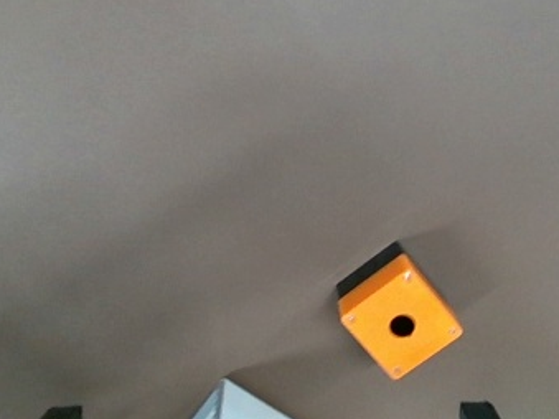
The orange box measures 8 cm across.
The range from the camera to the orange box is 52 cm.
